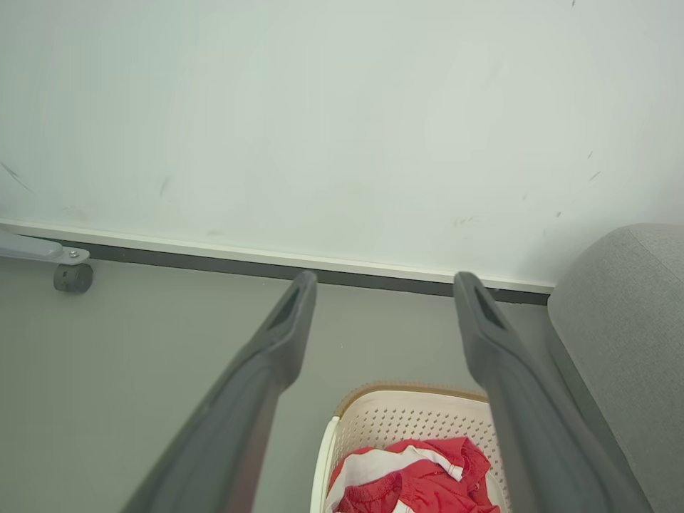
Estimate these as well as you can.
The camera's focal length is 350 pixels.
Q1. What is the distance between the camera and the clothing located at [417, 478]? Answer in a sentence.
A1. The clothing located at [417, 478] sits 422mm from the camera.

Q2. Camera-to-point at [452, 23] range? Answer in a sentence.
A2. The z-distance from the camera to the point at [452, 23] is 498mm.

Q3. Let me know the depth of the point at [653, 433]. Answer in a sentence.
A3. The distance between the lens and the point at [653, 433] is 386mm.

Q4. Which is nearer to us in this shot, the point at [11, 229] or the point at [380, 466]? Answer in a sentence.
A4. From the camera's viewpoint, the closer of the point at [11, 229] and the point at [380, 466] is the point at [380, 466].

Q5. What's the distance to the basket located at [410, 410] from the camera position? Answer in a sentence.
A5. The photo places the basket located at [410, 410] at a depth of 461mm.

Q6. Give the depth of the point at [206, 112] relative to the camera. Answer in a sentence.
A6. The estimated depth of the point at [206, 112] from the camera is 593mm.

